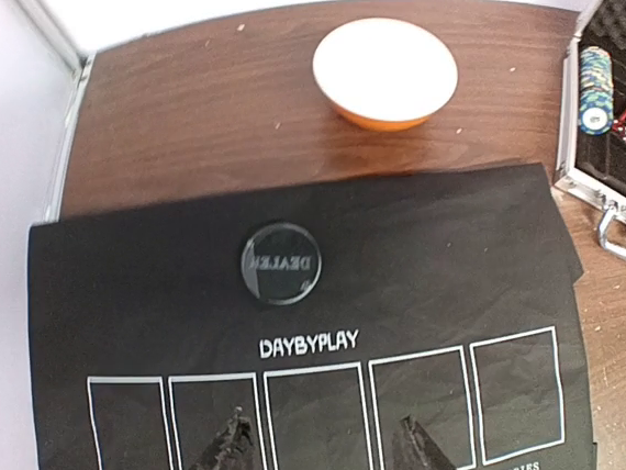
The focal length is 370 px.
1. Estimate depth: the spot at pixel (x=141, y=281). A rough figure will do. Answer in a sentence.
Measured from the camera, the spot at pixel (x=141, y=281) is 28 cm away.
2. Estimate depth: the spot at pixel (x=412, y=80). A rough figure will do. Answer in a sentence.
Measured from the camera, the spot at pixel (x=412, y=80) is 29 cm away.
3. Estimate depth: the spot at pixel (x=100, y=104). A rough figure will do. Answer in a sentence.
Measured from the camera, the spot at pixel (x=100, y=104) is 36 cm away.
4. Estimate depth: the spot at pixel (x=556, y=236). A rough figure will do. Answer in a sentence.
Measured from the camera, the spot at pixel (x=556, y=236) is 26 cm away.
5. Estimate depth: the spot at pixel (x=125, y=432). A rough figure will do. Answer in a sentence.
Measured from the camera, the spot at pixel (x=125, y=432) is 24 cm away.
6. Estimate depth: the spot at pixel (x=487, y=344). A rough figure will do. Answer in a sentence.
Measured from the camera, the spot at pixel (x=487, y=344) is 25 cm away.
